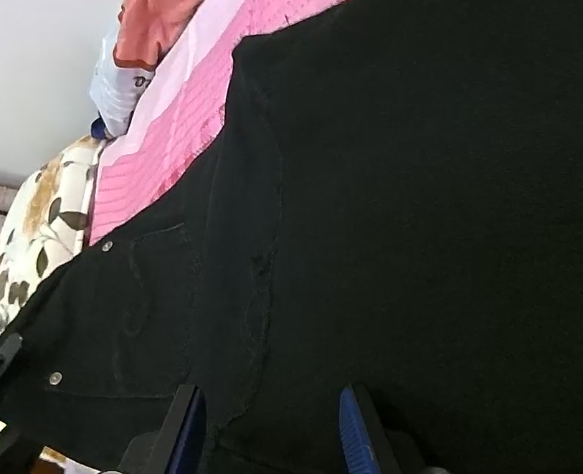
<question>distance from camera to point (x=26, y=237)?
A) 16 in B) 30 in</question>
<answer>B</answer>
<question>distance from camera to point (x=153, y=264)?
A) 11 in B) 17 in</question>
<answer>A</answer>
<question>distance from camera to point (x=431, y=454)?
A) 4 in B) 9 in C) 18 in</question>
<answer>A</answer>
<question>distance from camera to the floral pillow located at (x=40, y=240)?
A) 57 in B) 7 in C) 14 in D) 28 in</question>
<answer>D</answer>
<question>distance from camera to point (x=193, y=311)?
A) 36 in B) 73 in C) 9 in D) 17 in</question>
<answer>C</answer>
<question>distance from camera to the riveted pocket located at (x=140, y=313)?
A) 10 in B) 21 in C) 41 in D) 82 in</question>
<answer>A</answer>
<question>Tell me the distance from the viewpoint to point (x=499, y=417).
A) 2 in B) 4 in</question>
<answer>B</answer>
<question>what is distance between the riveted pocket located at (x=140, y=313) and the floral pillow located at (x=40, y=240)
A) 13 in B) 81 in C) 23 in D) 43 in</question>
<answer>C</answer>
